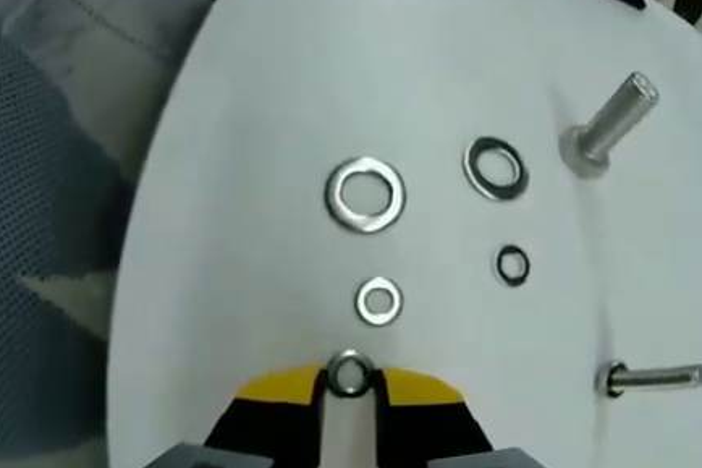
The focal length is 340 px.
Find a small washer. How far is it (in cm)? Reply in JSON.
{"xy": [379, 318], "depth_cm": 13.0}
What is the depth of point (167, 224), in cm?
14.4
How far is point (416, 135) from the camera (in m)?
0.162
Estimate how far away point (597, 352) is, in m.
0.120
